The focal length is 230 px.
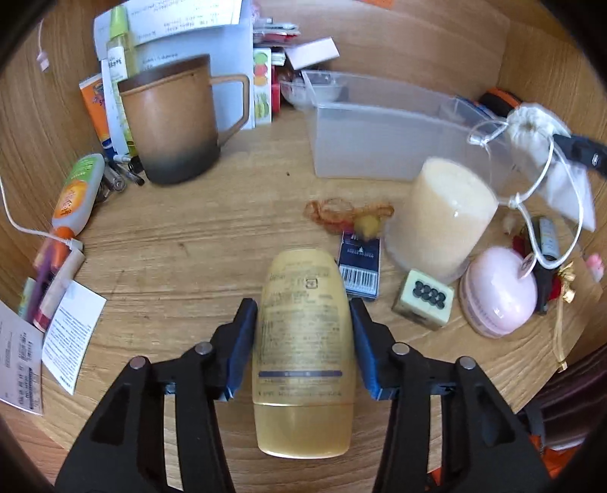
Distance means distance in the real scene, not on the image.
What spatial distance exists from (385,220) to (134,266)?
0.194 m

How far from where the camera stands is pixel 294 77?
26.9cm

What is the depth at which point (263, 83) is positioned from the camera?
0.239 m

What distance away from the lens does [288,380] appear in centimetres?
8.0

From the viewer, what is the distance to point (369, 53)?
11.76 inches

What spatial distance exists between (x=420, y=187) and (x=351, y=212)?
68mm

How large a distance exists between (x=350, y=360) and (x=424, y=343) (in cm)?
5.9

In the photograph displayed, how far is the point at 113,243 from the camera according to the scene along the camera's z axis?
150mm

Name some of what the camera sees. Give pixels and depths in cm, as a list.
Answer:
- brown mug [171,121]: 14.7 cm
- pink round case [501,292]: 10.0 cm
- cream candle jar [440,216]: 11.1 cm
- barcode pack [359,266]: 14.0 cm
- yellow lotion bottle [305,349]: 8.8 cm
- bin [379,148]: 18.3 cm

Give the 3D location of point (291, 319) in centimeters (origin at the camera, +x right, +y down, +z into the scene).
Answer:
(-0.5, 3.2, 9.7)

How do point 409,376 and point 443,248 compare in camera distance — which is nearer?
point 409,376

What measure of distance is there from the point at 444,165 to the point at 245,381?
0.553 feet

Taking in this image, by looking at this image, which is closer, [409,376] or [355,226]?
[409,376]

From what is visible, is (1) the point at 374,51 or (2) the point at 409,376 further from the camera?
(1) the point at 374,51

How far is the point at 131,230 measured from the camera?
0.525 feet

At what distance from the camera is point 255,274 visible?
0.143 m

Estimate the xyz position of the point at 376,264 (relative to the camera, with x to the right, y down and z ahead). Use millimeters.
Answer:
(46, 12, 141)

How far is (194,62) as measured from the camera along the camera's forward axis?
0.124 m
